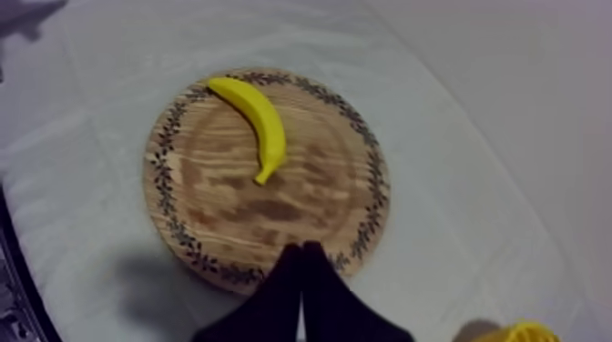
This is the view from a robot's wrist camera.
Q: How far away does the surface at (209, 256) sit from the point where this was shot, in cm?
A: Somewhere near 35.1 cm.
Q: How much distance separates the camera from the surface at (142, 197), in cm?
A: 35.7 cm, roughly.
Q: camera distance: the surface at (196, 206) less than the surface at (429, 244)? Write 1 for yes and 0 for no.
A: 1
